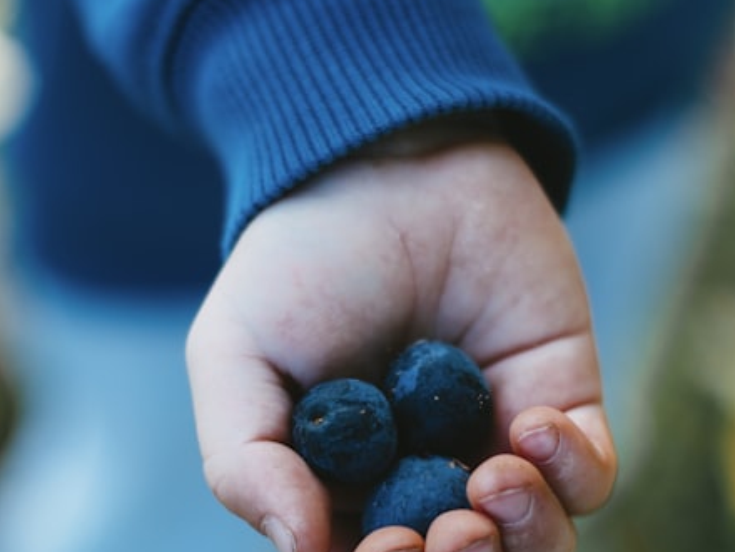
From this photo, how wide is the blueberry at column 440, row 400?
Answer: 1.7 cm
